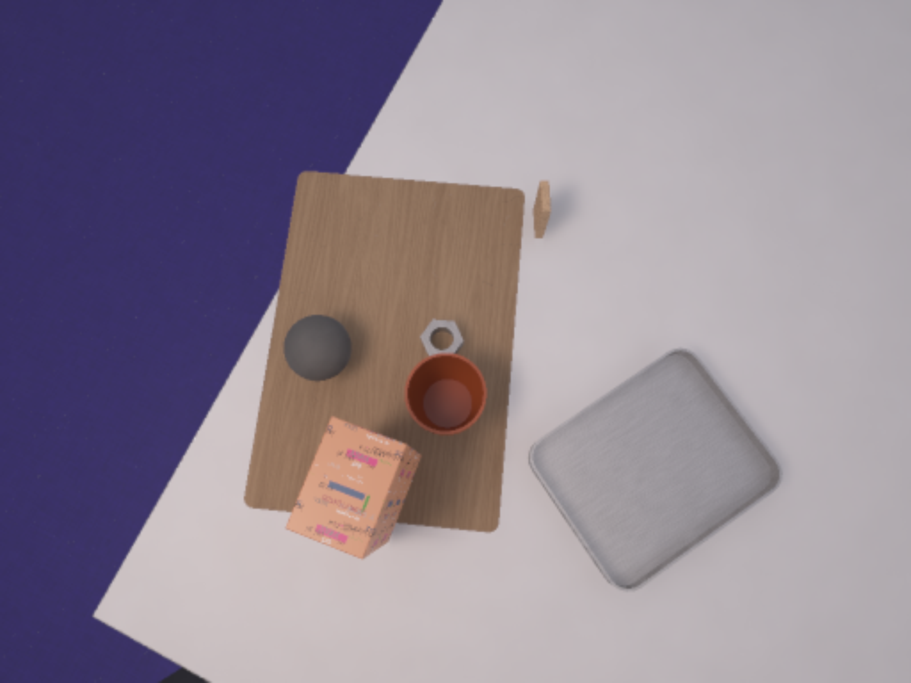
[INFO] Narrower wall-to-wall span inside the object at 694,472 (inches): 6
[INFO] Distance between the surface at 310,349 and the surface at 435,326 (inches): 5
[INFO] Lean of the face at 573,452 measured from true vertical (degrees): 90
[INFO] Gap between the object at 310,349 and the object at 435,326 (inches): 3
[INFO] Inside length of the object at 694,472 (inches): 8
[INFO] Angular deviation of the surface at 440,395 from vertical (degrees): 89
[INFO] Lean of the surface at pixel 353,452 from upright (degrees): 90
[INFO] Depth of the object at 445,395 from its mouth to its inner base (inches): 3
